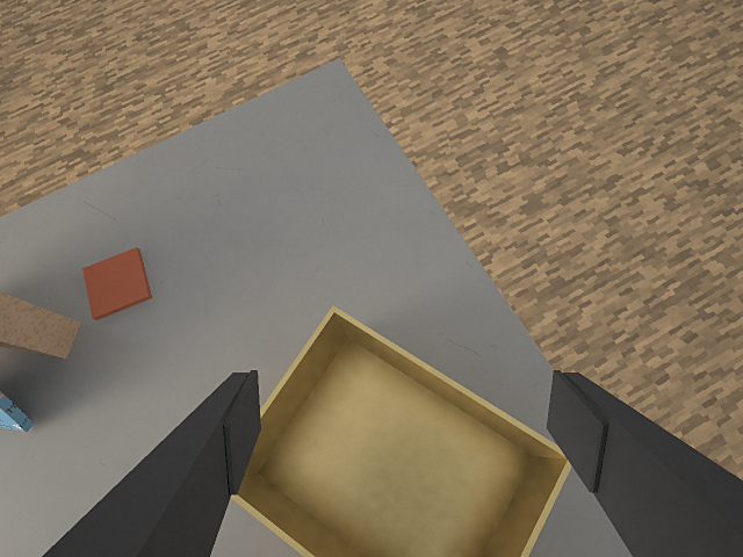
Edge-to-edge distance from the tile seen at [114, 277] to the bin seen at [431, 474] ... 175 mm
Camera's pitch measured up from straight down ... 21°
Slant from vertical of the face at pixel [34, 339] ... 0°
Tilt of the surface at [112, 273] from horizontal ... 0°
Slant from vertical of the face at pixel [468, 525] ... 90°
